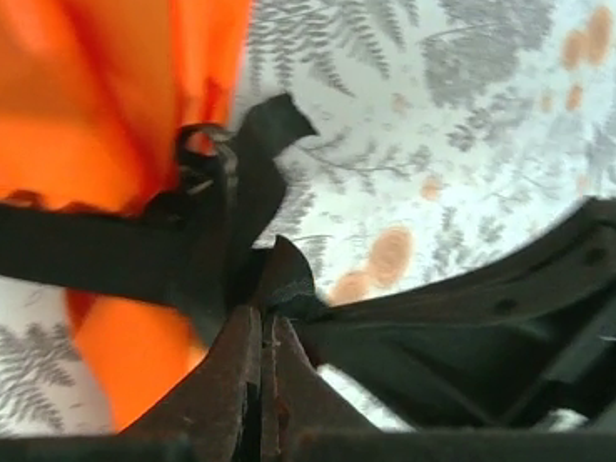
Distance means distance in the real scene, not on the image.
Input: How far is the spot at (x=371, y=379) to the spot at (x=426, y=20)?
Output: They're about 233 mm apart.
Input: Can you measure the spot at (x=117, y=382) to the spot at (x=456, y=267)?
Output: Approximately 308 mm.
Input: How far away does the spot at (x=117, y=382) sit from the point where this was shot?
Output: About 219 mm from the camera.
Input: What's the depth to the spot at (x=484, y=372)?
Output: About 235 mm from the camera.
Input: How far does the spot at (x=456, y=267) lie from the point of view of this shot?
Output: Somewhere near 475 mm.
